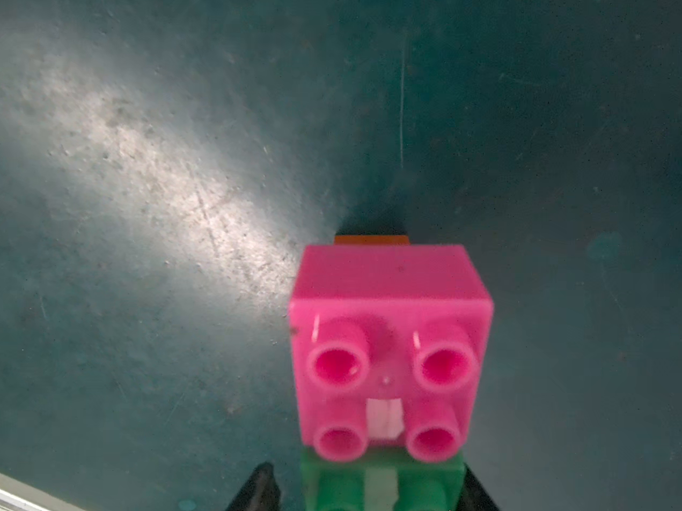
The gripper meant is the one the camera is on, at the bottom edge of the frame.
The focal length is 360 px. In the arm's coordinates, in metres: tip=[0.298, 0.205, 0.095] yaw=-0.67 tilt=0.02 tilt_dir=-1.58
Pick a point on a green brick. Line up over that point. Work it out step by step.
Green brick: at (381, 501)
Where the gripper would land: (349, 487)
Gap right in the image ≈ 0.007 m
Gap up in the image ≈ 0.014 m (as if seen from straight overhead; perspective puts the point's pixel below the landing spot)
Image right, in the arm's axes = (cos(yaw), sin(yaw)) = (cos(-0.67), sin(-0.67)) = (0.784, -0.621)
Image up, in the arm's axes = (-sin(yaw), cos(yaw)) = (0.621, 0.784)
Move = gap right × image right + gap up × image up = 0.007 × (0.784, -0.621) + 0.014 × (0.621, 0.784) = (0.014, 0.007) m
New position = tip + move = (0.298, 0.205) + (0.014, 0.007) = (0.312, 0.212) m
Length of the move = √(0.014² + 0.007²) = 0.016 m
Lined up before moving (within 0.02 m)? 0.016 < 0.02, so yes
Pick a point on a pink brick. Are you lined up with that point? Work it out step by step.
Pink brick: at (391, 309)
Where the gripper would land: (349, 487)
Gap right in the image ≈ 0.007 m
Gap up in the image ≈ 0.058 m
Image right, in the arm's axes = (cos(yaw), sin(yaw)) = (cos(-0.67), sin(-0.67)) = (0.784, -0.621)
Image up, in the arm's axes = (-sin(yaw), cos(yaw)) = (0.621, 0.784)
Move = gap right × image right + gap up × image up = 0.007 × (0.784, -0.621) + 0.058 × (0.621, 0.784) = (0.042, 0.041) m
New position = tip + move = (0.298, 0.205) + (0.042, 0.041) = (0.340, 0.246) m
Length of the move = √(0.042² + 0.041²) = 0.059 m
Lined up (within 0.02 m)? 0.059 ≥ 0.02, so no
